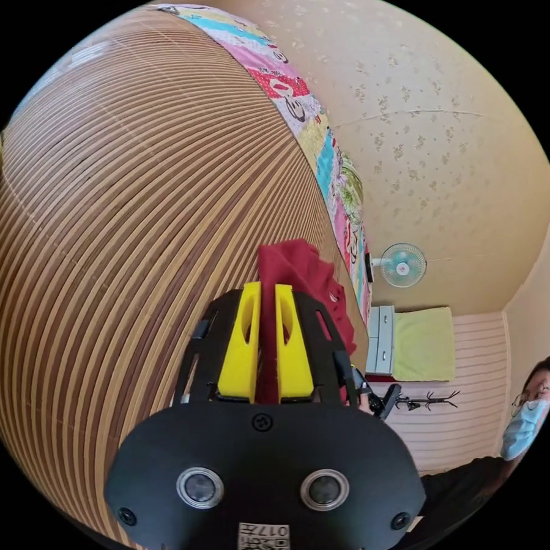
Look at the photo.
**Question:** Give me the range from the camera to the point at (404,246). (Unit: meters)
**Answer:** 0.966

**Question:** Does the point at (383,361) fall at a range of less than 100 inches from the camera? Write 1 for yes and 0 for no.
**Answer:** 1

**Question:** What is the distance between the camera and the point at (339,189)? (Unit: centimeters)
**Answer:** 65.7

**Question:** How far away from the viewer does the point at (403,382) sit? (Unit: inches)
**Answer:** 55.0

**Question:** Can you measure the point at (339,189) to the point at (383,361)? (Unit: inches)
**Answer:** 69.9

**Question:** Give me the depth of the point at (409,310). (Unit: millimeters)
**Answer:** 1837

